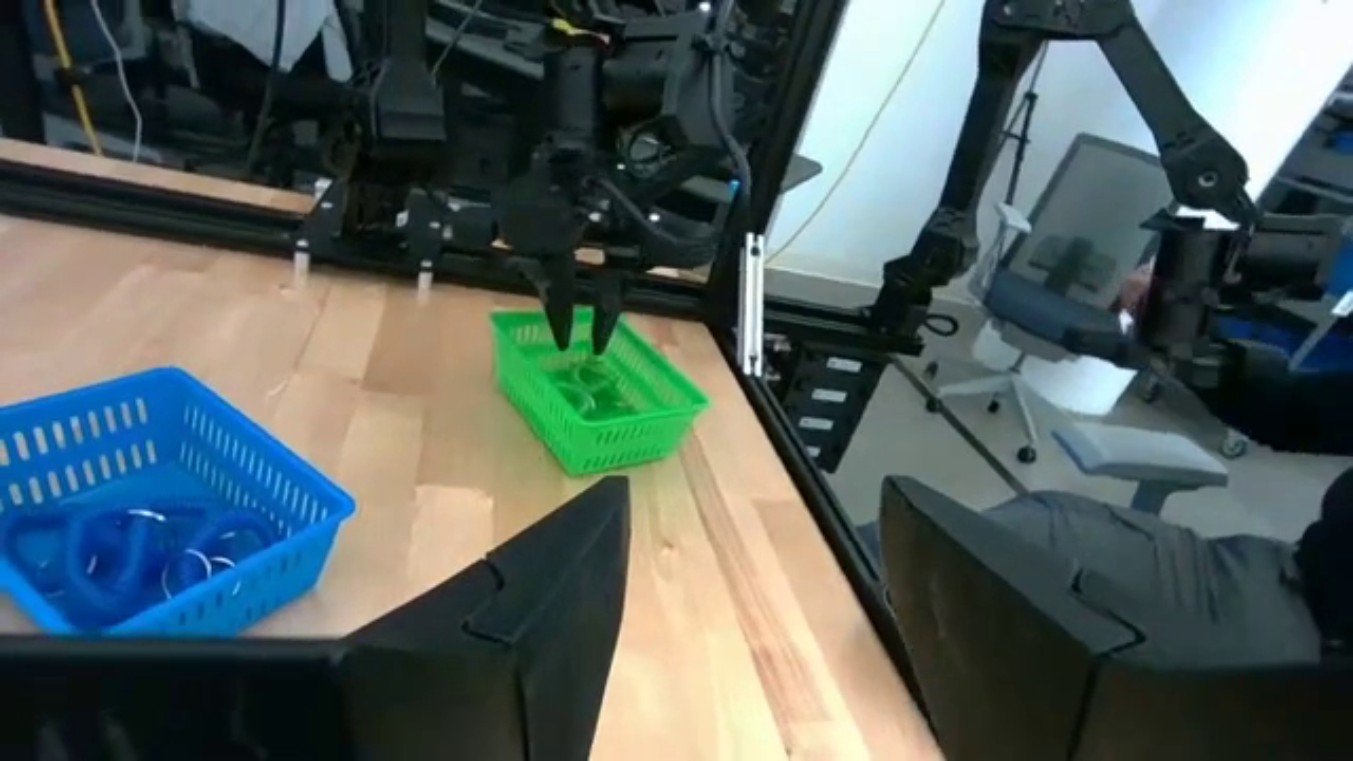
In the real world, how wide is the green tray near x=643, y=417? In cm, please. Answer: Looks like 17.3cm.
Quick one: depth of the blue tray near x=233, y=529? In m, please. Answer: The blue tray near x=233, y=529 sits about 0.354m away.
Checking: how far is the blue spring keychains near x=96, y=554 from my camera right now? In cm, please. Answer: 32.2cm.
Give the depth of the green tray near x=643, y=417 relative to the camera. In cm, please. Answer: The camera is 48.3cm from the green tray near x=643, y=417.
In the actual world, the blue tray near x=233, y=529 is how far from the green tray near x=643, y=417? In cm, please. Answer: ~25.0cm
